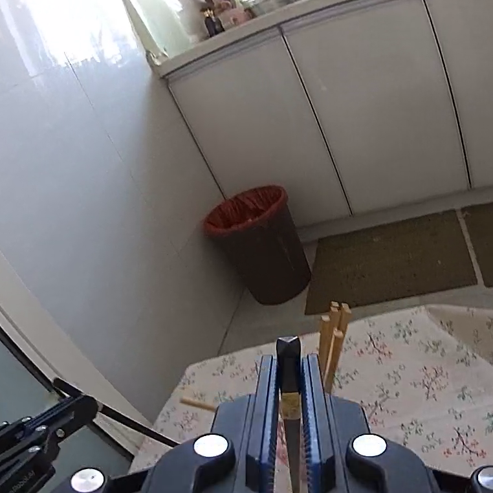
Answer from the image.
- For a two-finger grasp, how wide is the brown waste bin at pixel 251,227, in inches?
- 8.5 in
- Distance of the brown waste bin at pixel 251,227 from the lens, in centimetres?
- 106.1 cm
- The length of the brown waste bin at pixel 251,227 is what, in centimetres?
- 37.1 cm
